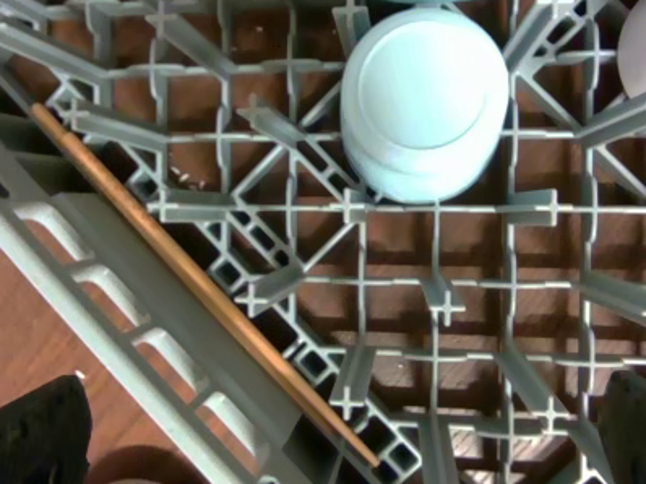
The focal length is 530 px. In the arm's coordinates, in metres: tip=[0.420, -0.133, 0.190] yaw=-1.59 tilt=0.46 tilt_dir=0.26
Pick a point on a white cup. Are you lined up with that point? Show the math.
White cup: at (426, 88)
Where the gripper would land: (383, 295)
Gap right in the image ≈ 0.019 m
Gap up in the image ≈ 0.082 m
Image right, in the arm's axes = (cos(yaw), sin(yaw)) = (cos(-1.59), sin(-1.59)) = (-0.019, -1.000)
Image up, in the arm's axes = (-sin(yaw), cos(yaw)) = (1.000, -0.019)
Move = gap right × image right + gap up × image up = 0.019 × (-0.019, -1.000) + 0.082 × (1.000, -0.019) = (0.082, -0.021) m
New position = tip + move = (0.420, -0.133) + (0.082, -0.021) = (0.502, -0.154) m
Distance to move = √(0.082² + (-0.021)²) = 0.085 m
Lined up (within 0.02 m)? 0.085 ≥ 0.02, so no
